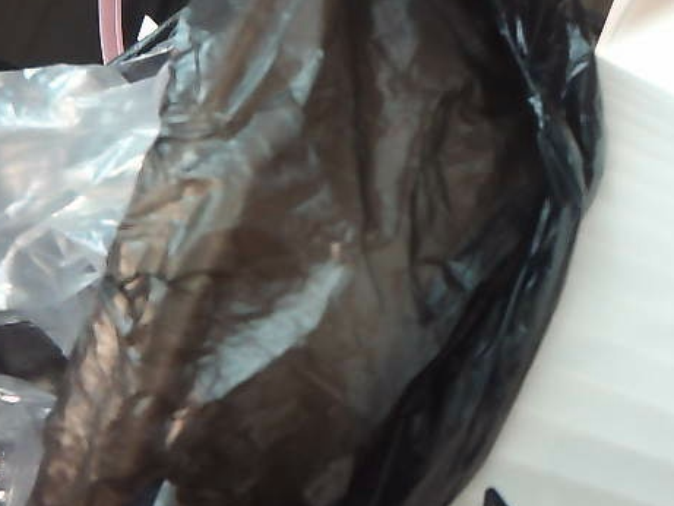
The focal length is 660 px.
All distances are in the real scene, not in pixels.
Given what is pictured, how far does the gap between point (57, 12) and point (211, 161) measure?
3544mm

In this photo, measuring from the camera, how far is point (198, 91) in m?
0.105

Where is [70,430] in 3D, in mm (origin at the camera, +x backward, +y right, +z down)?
(-103, -39, 26)

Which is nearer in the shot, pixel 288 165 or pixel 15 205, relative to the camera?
pixel 288 165

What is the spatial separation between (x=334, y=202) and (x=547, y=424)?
2.43 inches

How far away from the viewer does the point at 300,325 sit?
9.9 cm

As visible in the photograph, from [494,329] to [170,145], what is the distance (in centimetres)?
6.1

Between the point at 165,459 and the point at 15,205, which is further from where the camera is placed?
the point at 15,205

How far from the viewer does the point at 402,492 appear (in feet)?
0.343

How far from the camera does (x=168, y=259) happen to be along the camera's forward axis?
9.9 cm

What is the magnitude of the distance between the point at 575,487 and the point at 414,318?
52mm

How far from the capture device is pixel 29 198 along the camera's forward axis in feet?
0.465

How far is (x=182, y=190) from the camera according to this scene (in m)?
0.101

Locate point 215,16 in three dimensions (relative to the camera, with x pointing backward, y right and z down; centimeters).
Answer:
(-11.0, -2.0, -3.9)

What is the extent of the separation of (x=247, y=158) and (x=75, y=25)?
11.956 ft

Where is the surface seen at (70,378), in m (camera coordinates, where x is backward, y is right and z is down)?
(-0.105, -0.040, 0.019)

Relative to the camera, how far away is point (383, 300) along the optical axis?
0.103 metres

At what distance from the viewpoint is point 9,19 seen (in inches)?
117.21

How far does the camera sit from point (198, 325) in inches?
3.85

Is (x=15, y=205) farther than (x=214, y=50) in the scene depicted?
Yes
